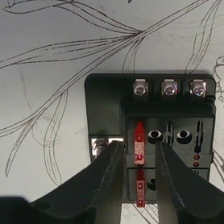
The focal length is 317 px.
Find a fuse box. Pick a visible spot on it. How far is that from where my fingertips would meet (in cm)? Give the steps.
Where the fingertips would meet: at (129, 147), depth ~ 15.0 cm
Fuse box: at (162, 112), depth ~ 16.3 cm
Forward = object depth - fingertip depth = 16.3 - 15.0 = 1.3 cm
Right of the fingertips ~ 1.7 cm
Down from the fingertips ~ -1.6 cm
Distance = sqrt(forward**2 + right**2 + down**2) = sqrt(1.3**2 + 1.7**2 + (-1.6)**2) = 2.7 cm
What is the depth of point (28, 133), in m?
0.19
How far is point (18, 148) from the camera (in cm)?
19.3
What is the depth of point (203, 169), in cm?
17.6
